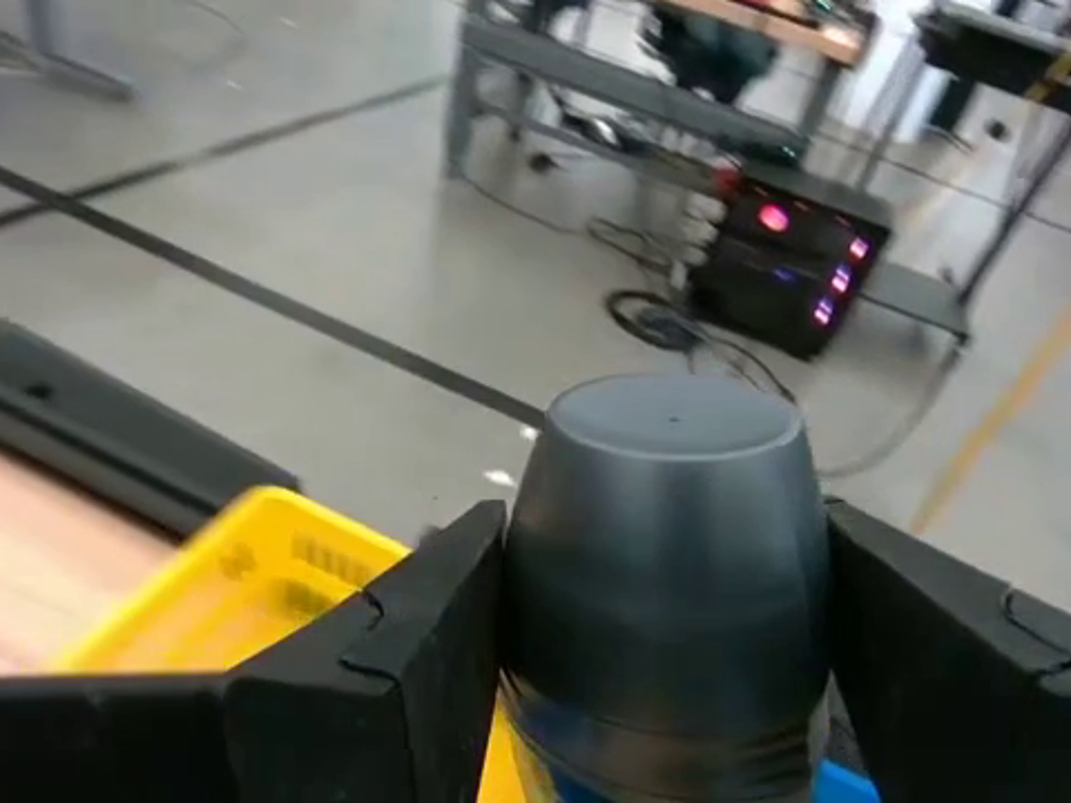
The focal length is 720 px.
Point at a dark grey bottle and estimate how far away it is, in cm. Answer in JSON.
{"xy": [666, 538], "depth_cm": 7.9}
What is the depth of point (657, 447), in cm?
8.1
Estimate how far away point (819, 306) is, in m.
2.158
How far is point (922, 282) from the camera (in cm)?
256.9
